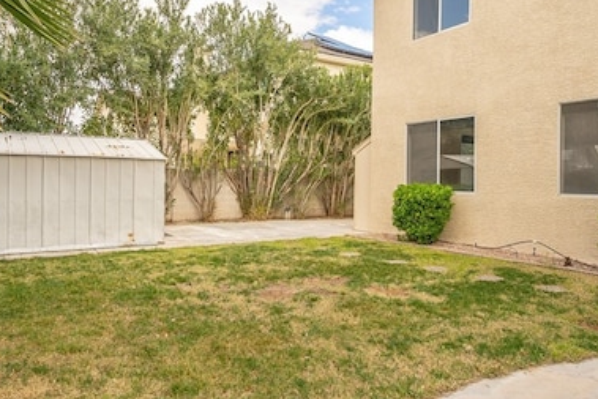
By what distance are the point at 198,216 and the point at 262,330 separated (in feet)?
35.2

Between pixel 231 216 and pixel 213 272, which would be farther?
pixel 231 216

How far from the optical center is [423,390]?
10.3 ft

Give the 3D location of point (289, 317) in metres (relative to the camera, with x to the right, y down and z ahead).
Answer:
(-0.09, 1.15, 4.72)

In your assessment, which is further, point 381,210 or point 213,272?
point 381,210

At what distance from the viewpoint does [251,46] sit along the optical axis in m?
13.5

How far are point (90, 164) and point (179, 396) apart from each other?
7.15 m

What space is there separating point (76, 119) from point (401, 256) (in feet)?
29.0

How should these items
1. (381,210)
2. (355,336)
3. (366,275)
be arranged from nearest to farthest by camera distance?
(355,336), (366,275), (381,210)

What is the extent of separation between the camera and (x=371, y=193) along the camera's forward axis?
11.6 metres

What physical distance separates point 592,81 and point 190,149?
10327 mm

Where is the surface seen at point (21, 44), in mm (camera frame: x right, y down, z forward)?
(-6280, -3505, 10783)

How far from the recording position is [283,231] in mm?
12572

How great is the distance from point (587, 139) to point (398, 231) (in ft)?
14.4

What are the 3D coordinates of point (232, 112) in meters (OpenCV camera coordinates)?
(-1.93, -2.54, 13.91)

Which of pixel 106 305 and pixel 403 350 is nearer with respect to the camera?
pixel 403 350

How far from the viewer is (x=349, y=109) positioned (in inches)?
610

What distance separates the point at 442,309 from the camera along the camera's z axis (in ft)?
16.4

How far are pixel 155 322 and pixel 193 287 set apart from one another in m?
1.41

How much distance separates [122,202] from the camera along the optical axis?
956 cm

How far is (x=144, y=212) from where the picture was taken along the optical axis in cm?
984

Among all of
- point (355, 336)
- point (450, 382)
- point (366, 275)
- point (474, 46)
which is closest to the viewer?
point (450, 382)

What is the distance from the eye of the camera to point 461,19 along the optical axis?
9409mm
